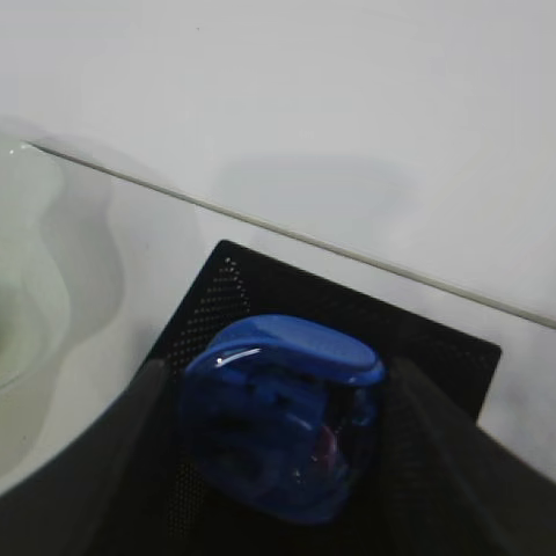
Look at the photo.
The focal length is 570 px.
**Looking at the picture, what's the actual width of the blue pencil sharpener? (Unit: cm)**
4.0

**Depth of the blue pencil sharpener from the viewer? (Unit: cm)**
10.9

